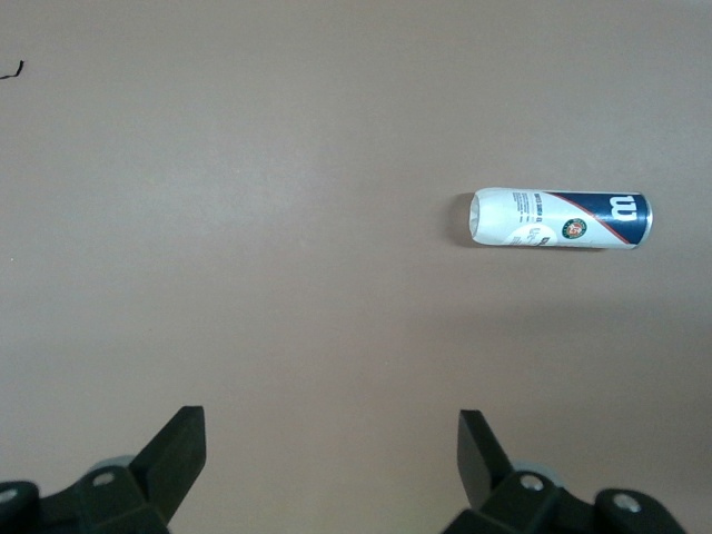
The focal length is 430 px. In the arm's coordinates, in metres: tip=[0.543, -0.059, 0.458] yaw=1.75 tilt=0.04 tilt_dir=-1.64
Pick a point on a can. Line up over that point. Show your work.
Can: pixel (515, 217)
Going straight down, the gripper lands at: (365, 289)
Gap right in the image ≈ 0.192 m
Gap up in the image ≈ 0.096 m
Image right, in the arm's axes = (cos(yaw), sin(yaw)) = (cos(1.75), sin(1.75)) = (-0.178, 0.984)
Image up, in the arm's axes = (-sin(yaw), cos(yaw)) = (-0.984, -0.178)
Move = gap right × image right + gap up × image up = 0.192 × (-0.178, 0.984) + 0.096 × (-0.984, -0.178) = (-0.129, 0.172) m
Goal = tip + move = (0.543, -0.059) + (-0.129, 0.172) = (0.414, 0.113) m
Length of the move = √((-0.129)² + 0.172²) = 0.215 m
Lined up before the move (within 0.02 m)? 0.215 ≥ 0.02, so no
